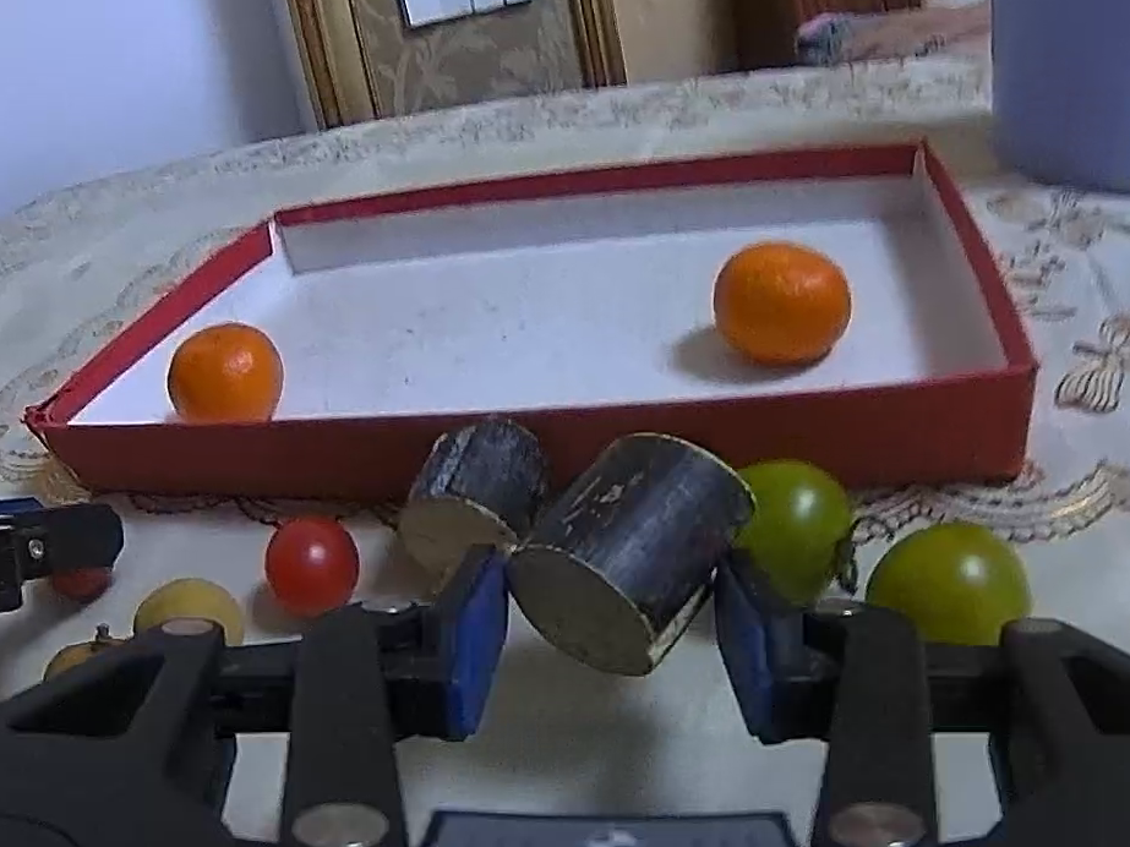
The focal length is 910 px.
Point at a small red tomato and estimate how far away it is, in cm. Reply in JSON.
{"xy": [311, 553], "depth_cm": 21.9}
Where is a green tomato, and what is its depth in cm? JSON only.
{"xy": [956, 582], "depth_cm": 16.4}
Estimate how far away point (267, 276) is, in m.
0.43
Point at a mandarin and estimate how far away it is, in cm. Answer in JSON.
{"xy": [780, 294], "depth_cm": 28.0}
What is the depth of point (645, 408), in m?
0.23
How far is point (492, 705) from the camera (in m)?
0.19
